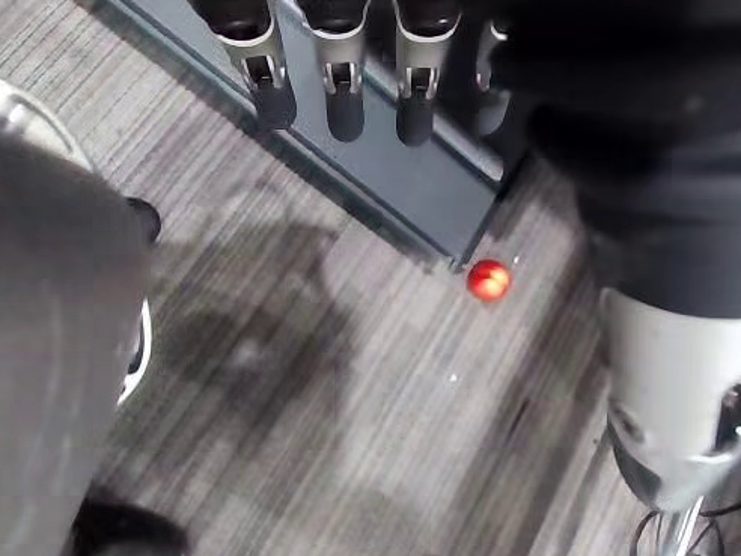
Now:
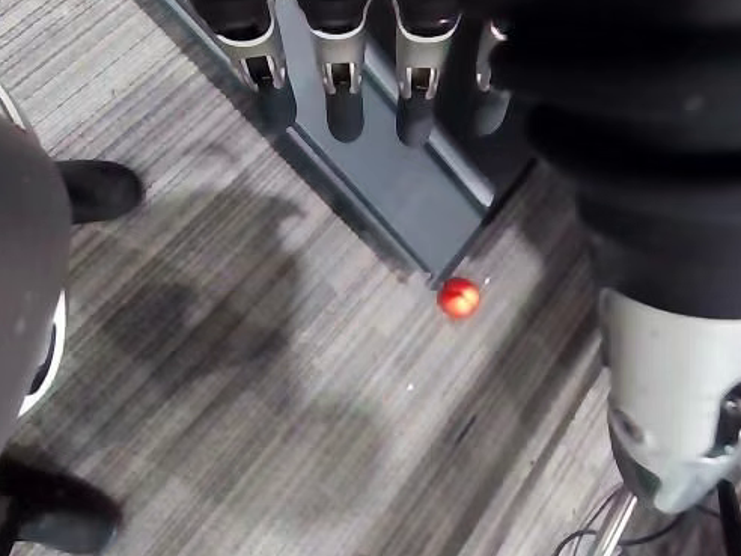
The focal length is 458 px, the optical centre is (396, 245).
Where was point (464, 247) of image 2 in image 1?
[482, 226]
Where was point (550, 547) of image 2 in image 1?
[630, 527]
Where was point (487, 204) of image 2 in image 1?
[498, 178]
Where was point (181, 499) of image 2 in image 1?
[242, 517]
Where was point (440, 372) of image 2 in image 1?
[482, 359]
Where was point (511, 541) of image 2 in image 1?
[586, 526]
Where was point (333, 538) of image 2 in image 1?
[400, 541]
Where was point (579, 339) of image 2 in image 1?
hidden
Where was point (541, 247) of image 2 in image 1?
[568, 219]
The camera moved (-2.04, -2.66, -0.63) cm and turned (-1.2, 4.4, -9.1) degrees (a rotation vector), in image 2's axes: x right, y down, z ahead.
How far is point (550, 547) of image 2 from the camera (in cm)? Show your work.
Match in image 1: (630, 527)
Lens distortion: small
Corrected for the turn = (630, 527) rotated by (1.2, -4.4, 9.1) degrees = (541, 535)
Shift in y = 535 - 547 = -12 px
Pixels from centre = 535 - 245 = 290 px
Depth = (focal length * move down - pixels from centre * move ahead) / shift = (458 * (-2.66) - 290 * (-0.63)) / (-12) = (-1218.28 - (-182.7)) / (-12) = -1035.58 / (-12) = 86.3 cm
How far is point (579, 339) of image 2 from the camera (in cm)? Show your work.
Match in image 1: hidden, so can't triangulate
Estimated depth ≈ 88.8 cm
